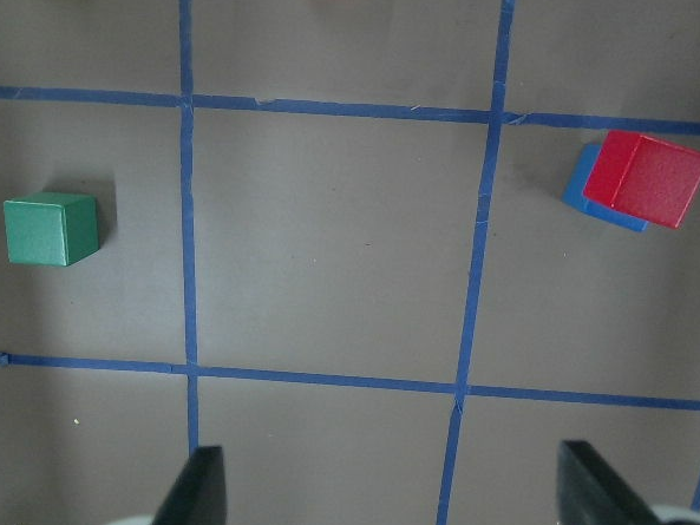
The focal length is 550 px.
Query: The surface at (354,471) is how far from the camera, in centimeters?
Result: 52.5 cm
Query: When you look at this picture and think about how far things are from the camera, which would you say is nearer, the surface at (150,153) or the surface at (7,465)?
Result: The surface at (150,153)
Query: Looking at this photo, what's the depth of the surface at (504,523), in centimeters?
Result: 53.4 cm
